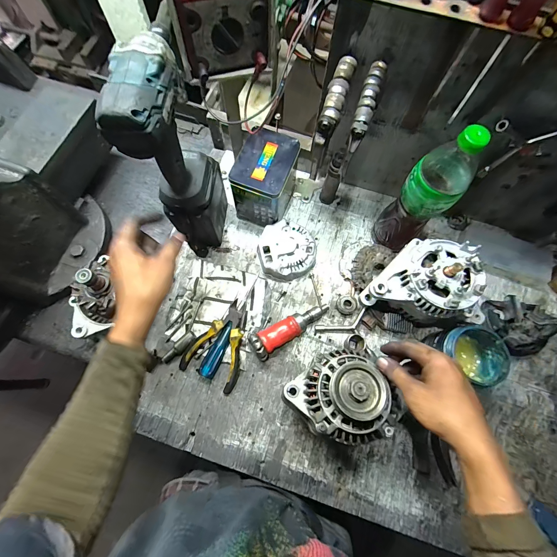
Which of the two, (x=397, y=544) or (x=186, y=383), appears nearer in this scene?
(x=186, y=383)

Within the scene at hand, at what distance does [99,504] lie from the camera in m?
0.30

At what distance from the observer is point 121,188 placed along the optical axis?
65.7cm

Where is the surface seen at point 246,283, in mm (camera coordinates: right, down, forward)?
(-61, 10, 558)

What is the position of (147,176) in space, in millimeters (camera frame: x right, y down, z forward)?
(-310, -242, 687)

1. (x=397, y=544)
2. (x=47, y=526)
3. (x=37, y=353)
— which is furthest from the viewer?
(x=37, y=353)

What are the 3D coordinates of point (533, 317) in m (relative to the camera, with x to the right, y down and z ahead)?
(0.437, 0.067, 0.499)

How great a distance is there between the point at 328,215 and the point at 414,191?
8.32 inches

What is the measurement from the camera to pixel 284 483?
1.505 ft

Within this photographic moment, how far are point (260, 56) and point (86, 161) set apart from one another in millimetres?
387

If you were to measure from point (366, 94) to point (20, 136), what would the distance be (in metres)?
0.58

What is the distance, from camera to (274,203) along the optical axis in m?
0.52

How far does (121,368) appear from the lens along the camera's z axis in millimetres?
326

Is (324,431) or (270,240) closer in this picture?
(324,431)

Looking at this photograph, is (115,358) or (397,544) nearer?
(115,358)

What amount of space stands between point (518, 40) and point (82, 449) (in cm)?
64.4

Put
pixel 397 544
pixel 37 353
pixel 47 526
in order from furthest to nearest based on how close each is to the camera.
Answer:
1. pixel 37 353
2. pixel 397 544
3. pixel 47 526

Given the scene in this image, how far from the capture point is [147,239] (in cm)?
39.4

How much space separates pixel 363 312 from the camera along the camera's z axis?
529 millimetres

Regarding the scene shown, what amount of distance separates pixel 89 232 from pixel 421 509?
2.522 ft

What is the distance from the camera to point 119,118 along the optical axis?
266mm

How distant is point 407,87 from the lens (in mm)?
408

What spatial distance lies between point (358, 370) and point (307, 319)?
0.497 feet
